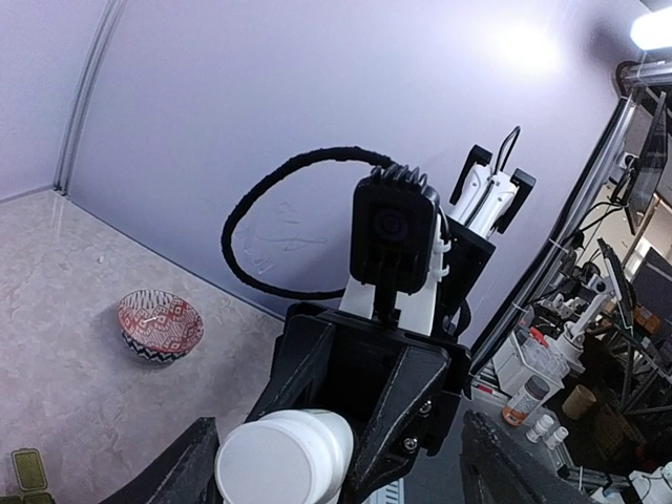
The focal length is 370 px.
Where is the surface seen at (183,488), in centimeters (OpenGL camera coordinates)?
(-3.6, -5.5, -6.9)

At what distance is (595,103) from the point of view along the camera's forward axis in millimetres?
552

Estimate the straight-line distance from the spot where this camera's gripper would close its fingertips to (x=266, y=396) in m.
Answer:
0.044

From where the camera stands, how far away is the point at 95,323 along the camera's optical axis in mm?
428

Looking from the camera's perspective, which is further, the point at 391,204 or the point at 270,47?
the point at 270,47

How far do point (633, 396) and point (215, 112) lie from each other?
153.93 inches

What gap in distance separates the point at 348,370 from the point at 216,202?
1.949 ft

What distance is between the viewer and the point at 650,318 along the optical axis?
276.8 centimetres

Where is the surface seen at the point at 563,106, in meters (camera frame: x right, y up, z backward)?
(0.420, 0.272, -0.566)

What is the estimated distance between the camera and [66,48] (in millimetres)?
518

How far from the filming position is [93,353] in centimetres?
38.7

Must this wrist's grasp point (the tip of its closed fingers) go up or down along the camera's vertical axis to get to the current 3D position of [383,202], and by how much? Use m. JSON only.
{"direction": "up", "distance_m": 0.071}

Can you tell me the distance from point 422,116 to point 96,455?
0.674 metres

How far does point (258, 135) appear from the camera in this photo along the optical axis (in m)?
0.647

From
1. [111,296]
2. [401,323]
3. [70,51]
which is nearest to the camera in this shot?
[401,323]

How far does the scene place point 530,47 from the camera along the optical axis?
0.539m

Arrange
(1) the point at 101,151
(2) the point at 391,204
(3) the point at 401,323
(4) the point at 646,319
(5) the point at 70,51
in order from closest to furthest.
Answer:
1. (2) the point at 391,204
2. (3) the point at 401,323
3. (5) the point at 70,51
4. (1) the point at 101,151
5. (4) the point at 646,319

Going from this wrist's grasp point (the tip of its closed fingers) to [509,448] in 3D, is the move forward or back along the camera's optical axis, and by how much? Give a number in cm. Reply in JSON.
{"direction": "back", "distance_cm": 2.5}

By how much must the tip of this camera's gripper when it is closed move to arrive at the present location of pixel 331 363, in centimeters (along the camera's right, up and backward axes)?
(-0.4, -0.4, -8.3)

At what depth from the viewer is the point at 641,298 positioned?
3014 millimetres

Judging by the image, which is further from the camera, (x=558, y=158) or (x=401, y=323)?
(x=558, y=158)

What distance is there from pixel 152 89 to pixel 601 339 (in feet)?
14.519

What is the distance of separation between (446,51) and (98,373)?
2.346 ft

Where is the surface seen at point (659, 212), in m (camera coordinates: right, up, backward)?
(4.068, 0.504, -3.417)

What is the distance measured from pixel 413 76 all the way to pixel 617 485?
96.9 centimetres

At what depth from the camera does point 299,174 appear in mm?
664

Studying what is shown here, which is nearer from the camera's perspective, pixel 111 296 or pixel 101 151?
pixel 111 296
